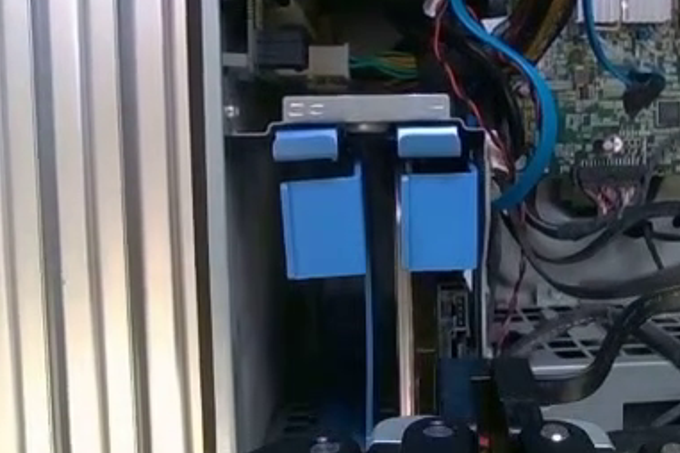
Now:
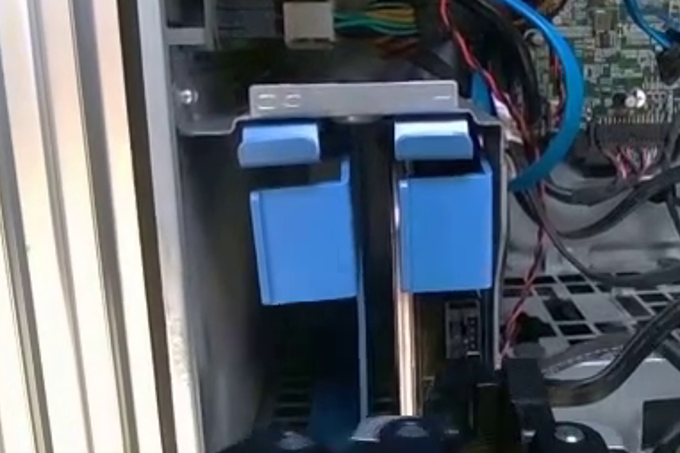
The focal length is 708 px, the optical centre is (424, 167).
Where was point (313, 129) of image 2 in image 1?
[333, 132]
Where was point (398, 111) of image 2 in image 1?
[401, 119]
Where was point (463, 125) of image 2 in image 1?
[453, 129]
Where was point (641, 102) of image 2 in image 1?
[618, 147]
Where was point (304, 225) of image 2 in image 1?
[323, 212]
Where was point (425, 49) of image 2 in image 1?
[424, 88]
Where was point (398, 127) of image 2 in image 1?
[401, 131]
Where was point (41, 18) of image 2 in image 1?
[91, 73]
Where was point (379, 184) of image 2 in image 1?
[383, 188]
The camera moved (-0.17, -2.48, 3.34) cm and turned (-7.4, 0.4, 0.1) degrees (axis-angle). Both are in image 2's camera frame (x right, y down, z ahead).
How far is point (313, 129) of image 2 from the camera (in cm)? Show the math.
In image 1: (333, 132)
Lens distortion: small
With the camera's turn undone = (333, 132) rotated by (7.4, -0.4, -0.1) degrees = (326, 39)
Disparity in y = 39 - 129 = -90 px
Pixels from centre = 39 - 167 = -128 px
Depth = (focal length * move down - pixels from centre * move ahead) / disparity = (708 * (-2.48) - (-128) * 3.34) / (-90) = (-1755.84 - (-427.52)) / (-90) = -1328.32 / (-90) = 14.8 cm
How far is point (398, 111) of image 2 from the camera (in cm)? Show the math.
In image 1: (401, 119)
Lens distortion: small
With the camera's turn undone = (401, 119) rotated by (7.4, -0.4, -0.1) degrees = (395, 26)
Disparity in y = 26 - 111 = -85 px
Pixels from centre = 26 - 167 = -141 px
Depth = (focal length * move down - pixels from centre * move ahead) / disparity = (708 * (-2.48) - (-141) * 3.34) / (-85) = (-1755.84 - (-470.94)) / (-85) = -1284.9 / (-85) = 15.1 cm
